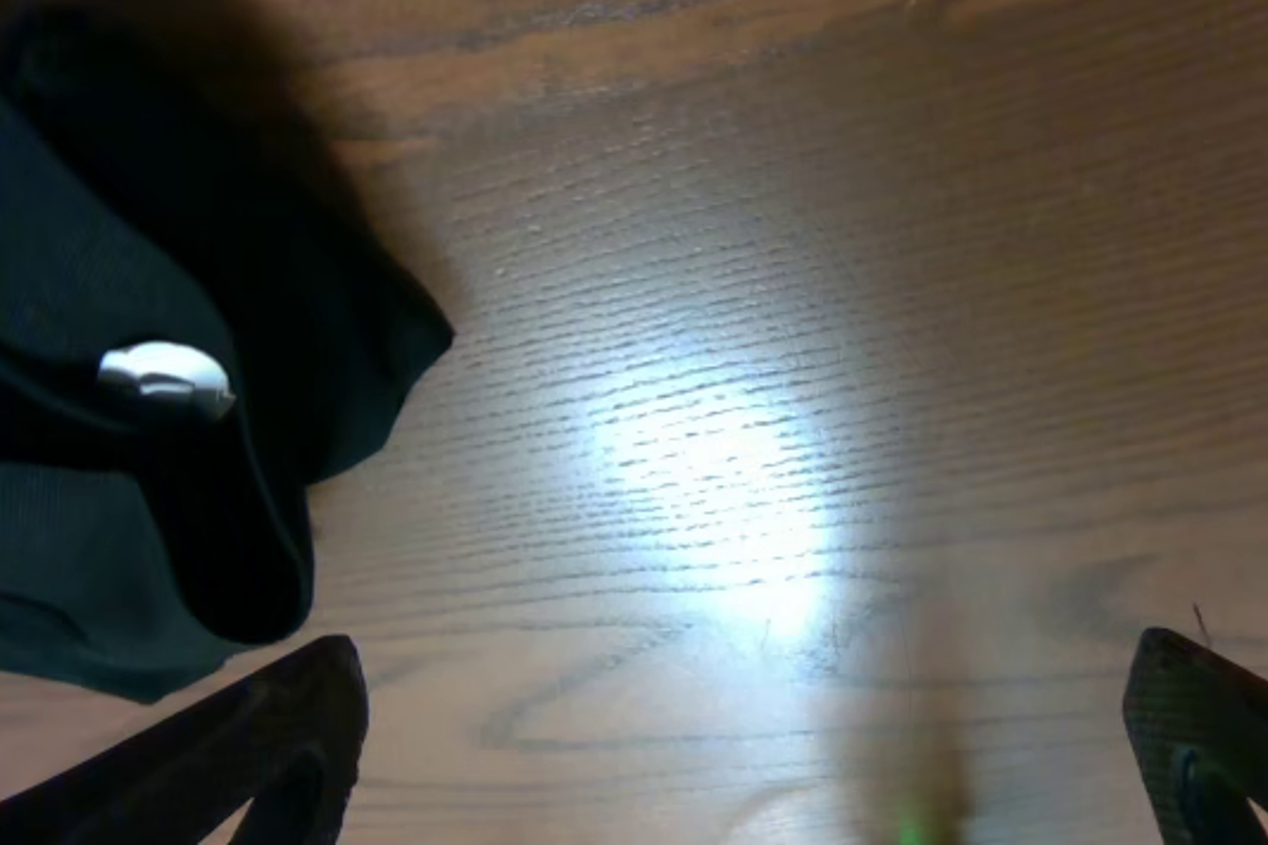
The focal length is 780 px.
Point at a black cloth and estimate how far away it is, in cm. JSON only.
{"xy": [158, 241], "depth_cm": 20.1}
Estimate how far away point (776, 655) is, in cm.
29.3
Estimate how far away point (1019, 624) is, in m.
0.281
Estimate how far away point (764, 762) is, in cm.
32.2
